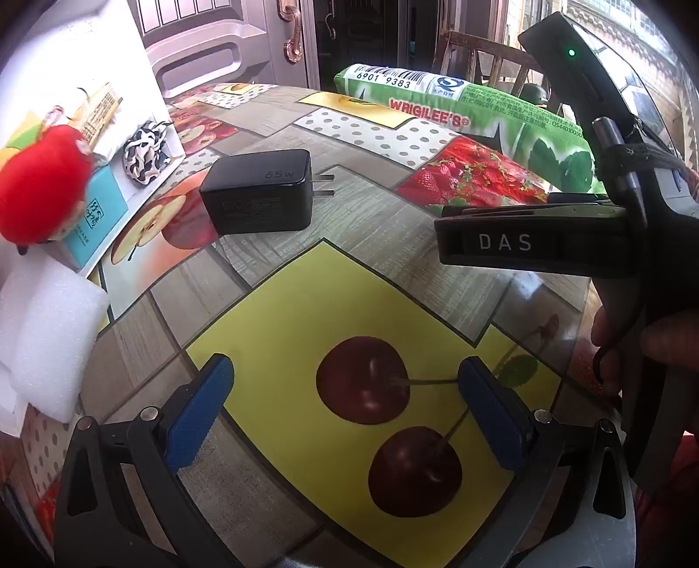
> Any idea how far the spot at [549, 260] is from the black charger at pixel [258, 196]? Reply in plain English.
Straight-line distance, the spot at [549, 260] to the black charger at pixel [258, 196]: 14.4 centimetres.
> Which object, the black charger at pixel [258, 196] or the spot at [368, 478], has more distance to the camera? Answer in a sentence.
Of the black charger at pixel [258, 196] and the spot at [368, 478], the more distant from the viewpoint is the black charger at pixel [258, 196].
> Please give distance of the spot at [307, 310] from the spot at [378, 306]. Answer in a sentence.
The direct distance between the spot at [307, 310] and the spot at [378, 306] works out to 3.5 centimetres.
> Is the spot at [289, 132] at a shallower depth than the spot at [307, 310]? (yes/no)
No.
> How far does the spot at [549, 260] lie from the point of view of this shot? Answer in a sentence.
Measured from the camera, the spot at [549, 260] is 7.4 centimetres away.
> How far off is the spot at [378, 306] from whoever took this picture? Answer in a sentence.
Looking through the camera, the spot at [378, 306] is about 13.1 centimetres away.
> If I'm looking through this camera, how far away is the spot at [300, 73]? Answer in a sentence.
The camera's distance to the spot at [300, 73] comes out to 79.7 centimetres.
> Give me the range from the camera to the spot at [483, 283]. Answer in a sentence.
The spot at [483, 283] has a depth from the camera of 13.7 centimetres.
